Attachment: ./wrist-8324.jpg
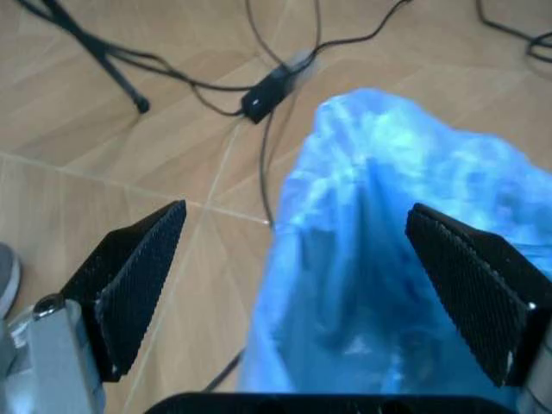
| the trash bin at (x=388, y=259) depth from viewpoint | 26.2 cm. |
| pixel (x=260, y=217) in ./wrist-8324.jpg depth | 50.0 cm. |
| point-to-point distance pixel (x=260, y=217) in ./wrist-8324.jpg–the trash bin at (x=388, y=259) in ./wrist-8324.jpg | 27.2 cm. |
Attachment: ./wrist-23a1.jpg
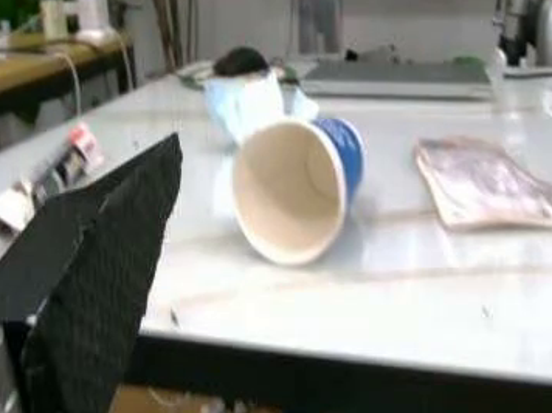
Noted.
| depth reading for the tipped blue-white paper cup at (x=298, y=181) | 38.6 cm. |
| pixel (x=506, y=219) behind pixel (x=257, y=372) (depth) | 5.7 cm. |
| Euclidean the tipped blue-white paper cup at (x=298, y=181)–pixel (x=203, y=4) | 257.5 cm. |
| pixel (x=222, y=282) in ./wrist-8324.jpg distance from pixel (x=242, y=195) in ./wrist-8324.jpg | 13.1 cm. |
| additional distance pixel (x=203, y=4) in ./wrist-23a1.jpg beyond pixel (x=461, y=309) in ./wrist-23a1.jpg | 247.7 cm. |
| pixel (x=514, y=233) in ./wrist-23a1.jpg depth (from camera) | 37.3 cm. |
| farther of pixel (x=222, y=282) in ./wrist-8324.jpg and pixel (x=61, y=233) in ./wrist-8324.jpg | Pixel (x=61, y=233) in ./wrist-8324.jpg. |
